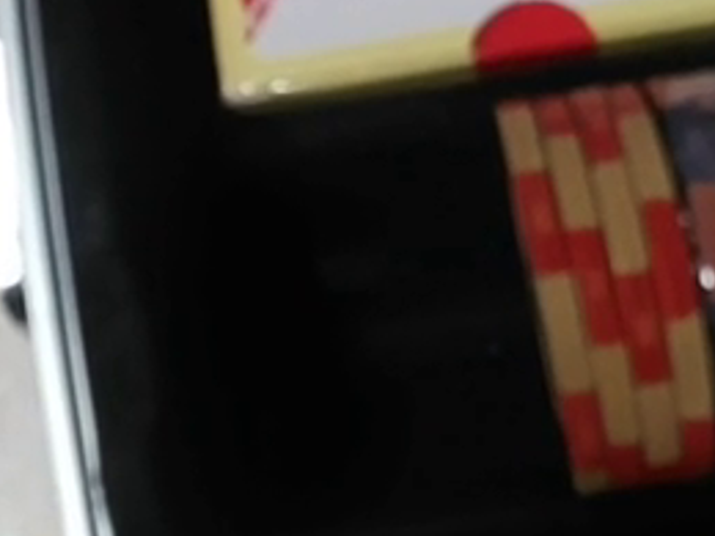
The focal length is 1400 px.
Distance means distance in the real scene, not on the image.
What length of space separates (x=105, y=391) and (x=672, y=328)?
2.15 inches

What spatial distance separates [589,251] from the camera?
0.118 meters

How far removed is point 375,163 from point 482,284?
1.9 centimetres

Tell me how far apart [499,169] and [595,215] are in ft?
0.093

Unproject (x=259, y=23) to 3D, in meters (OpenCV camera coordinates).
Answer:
(-0.010, -0.025, 0.144)

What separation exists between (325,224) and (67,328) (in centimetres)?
2.9

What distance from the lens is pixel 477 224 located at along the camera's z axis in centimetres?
14.9

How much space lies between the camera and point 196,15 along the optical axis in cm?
14.5

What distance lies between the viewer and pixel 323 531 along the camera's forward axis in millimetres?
140

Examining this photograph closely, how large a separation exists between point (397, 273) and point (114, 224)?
34 millimetres

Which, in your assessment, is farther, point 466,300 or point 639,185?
point 466,300

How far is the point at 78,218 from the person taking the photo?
132 mm

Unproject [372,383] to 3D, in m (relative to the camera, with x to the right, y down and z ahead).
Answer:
(0.002, 0.013, 0.154)

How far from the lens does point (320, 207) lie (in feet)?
0.480

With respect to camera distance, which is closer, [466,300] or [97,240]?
[97,240]

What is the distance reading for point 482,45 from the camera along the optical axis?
0.140 m

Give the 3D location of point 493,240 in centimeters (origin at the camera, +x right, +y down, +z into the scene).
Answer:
(1.5, -0.3, 15.1)

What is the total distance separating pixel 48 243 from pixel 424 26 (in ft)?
0.143

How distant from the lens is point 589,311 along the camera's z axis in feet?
0.386

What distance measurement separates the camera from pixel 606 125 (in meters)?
0.124
